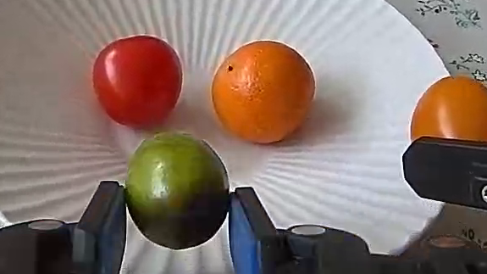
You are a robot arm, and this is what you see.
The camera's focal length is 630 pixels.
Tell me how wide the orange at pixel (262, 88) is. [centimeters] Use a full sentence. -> Side to side, the width of the orange at pixel (262, 88) is about 4.1 centimeters.
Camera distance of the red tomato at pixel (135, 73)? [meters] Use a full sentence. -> In camera coordinates, the red tomato at pixel (135, 73) has a depth of 0.250 meters.
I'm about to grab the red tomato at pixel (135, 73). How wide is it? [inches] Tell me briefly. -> The red tomato at pixel (135, 73) measures 1.4 inches across.
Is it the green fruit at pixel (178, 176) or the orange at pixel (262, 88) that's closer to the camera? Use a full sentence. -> The nearer to the camera, of the green fruit at pixel (178, 176) and the orange at pixel (262, 88), is the green fruit.
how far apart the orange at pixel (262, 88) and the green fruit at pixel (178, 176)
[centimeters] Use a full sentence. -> distance from the orange at pixel (262, 88) to the green fruit at pixel (178, 176) is roughly 10.1 centimeters
